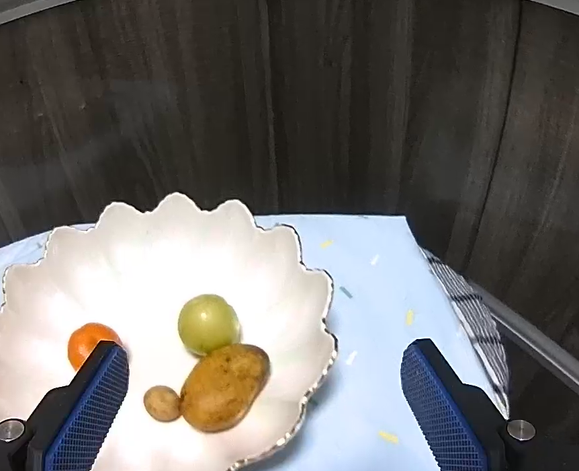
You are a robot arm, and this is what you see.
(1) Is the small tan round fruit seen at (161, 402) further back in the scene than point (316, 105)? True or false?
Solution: false
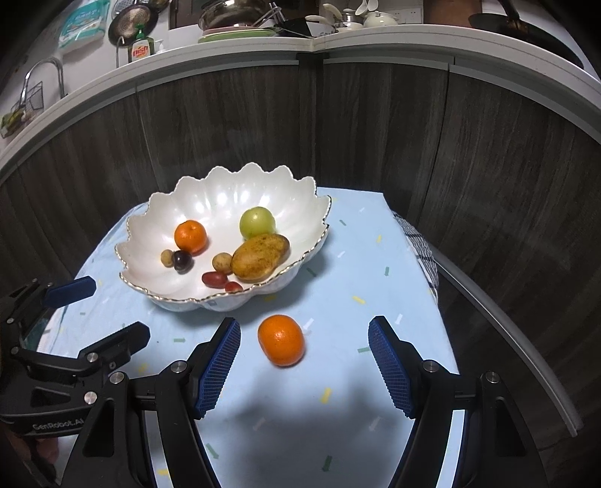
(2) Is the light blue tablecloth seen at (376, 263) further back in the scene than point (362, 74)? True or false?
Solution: false
